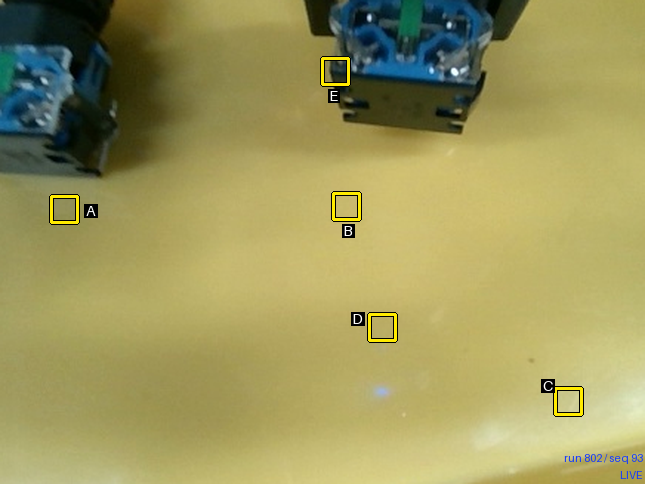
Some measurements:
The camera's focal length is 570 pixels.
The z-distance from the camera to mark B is sixteen centimetres.
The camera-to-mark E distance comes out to thirteen centimetres.
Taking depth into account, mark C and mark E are ten centimetres apart.
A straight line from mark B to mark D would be four centimetres long.
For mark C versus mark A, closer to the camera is mark C.
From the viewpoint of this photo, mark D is fifteen centimetres away.
